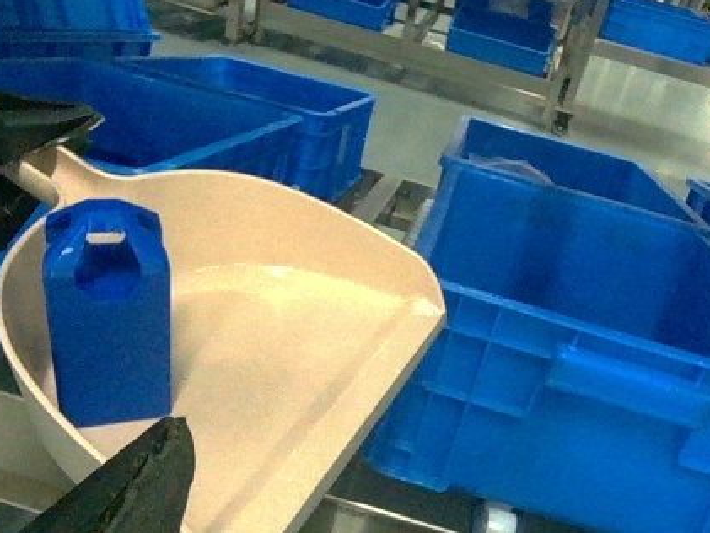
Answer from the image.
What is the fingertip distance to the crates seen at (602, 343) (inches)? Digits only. 14.3
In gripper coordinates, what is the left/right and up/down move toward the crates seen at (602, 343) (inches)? right 4.9, then down 6.8
